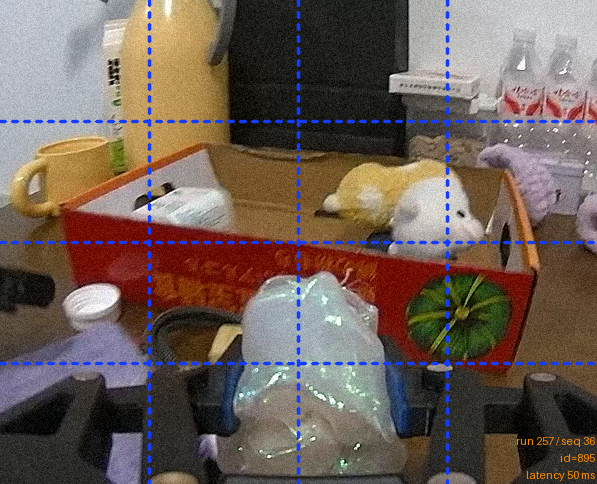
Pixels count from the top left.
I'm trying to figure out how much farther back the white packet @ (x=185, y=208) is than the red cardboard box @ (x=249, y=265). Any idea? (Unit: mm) 73 millimetres
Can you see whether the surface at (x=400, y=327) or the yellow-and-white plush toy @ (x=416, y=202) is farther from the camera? the yellow-and-white plush toy @ (x=416, y=202)
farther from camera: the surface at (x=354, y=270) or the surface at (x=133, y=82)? the surface at (x=133, y=82)
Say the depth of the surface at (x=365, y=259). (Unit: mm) 251 millimetres
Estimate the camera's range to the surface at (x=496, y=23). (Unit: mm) 571 millimetres
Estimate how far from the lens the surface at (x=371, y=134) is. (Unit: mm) 586 millimetres
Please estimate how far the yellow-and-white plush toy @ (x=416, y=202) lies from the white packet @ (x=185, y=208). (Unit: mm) 168 millimetres
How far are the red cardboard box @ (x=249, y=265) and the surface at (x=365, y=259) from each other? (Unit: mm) 70 millimetres
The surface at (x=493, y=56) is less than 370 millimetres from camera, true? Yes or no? no
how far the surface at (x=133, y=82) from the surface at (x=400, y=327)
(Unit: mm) 428 millimetres
